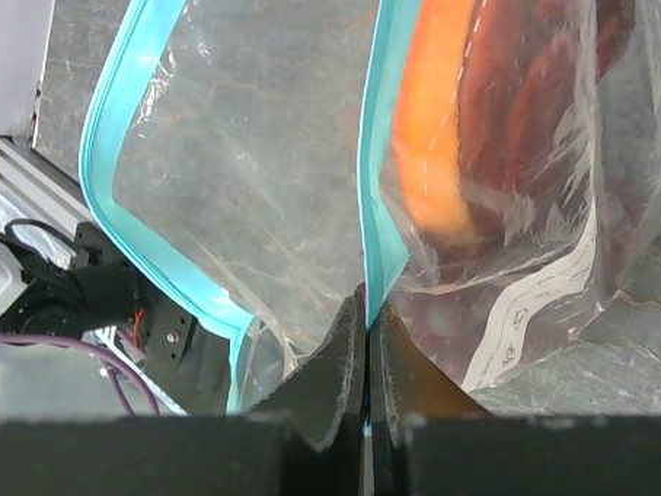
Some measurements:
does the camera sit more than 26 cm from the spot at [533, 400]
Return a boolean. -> true
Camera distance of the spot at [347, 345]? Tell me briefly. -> About 10.9 cm.
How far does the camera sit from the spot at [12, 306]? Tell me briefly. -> Close to 46.9 cm.
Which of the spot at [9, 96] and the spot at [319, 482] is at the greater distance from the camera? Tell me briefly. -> The spot at [9, 96] is further.
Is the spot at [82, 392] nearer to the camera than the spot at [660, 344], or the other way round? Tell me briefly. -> The spot at [660, 344], I think.
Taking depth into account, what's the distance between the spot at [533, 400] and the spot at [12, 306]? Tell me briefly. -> Roughly 40.0 cm.
